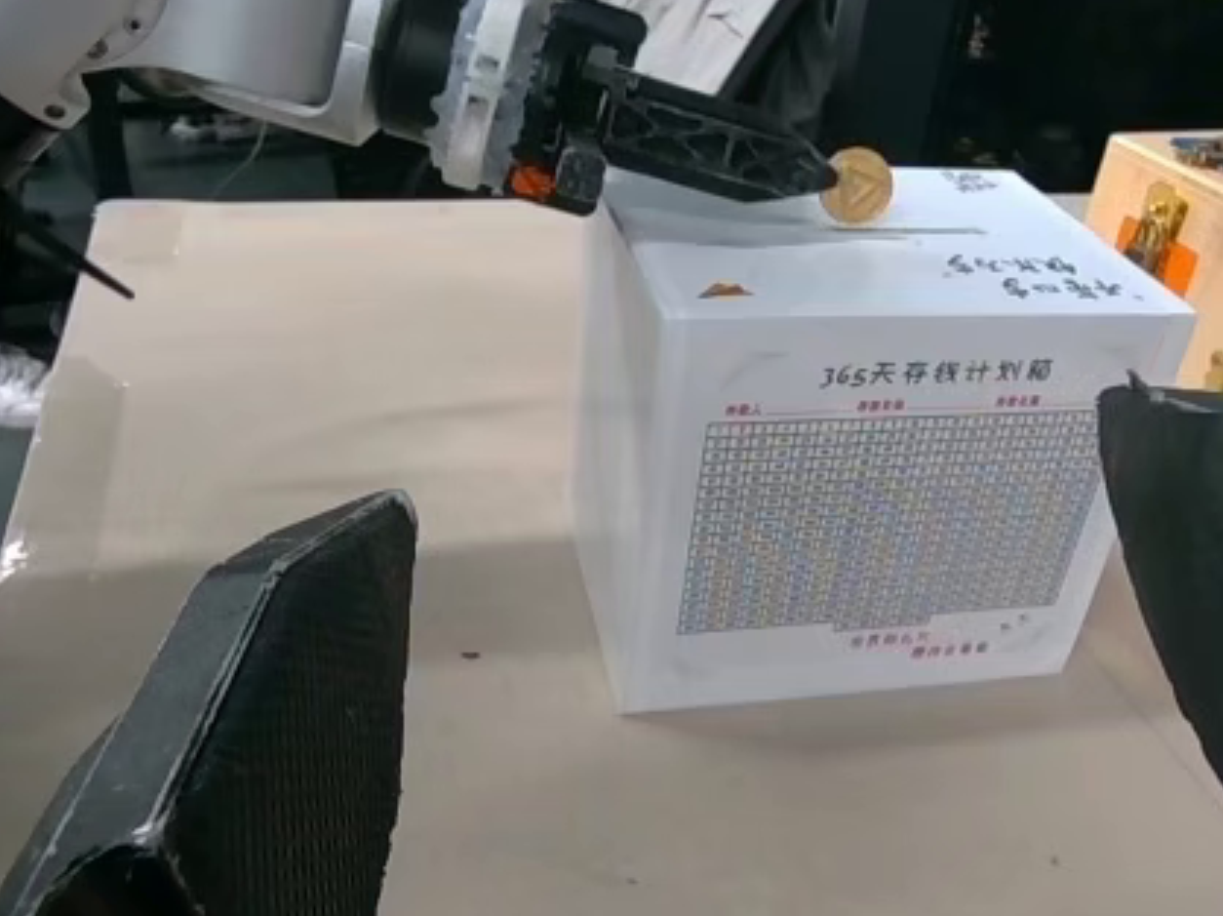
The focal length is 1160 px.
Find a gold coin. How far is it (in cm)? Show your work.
Location: (861, 197)
Edges: (855, 147), (855, 223)
Size in pixels = 223 − 147 = 76 px
True size ≈ 2.3 cm
Distance from the camera = focal length × true size / size in pixels = 1160 × 2.3 / 76 = 35.1 cm
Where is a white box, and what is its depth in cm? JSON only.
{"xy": [841, 490], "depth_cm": 33.5}
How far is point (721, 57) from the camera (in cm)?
134.0
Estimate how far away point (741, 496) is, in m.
0.329
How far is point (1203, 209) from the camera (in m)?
0.498
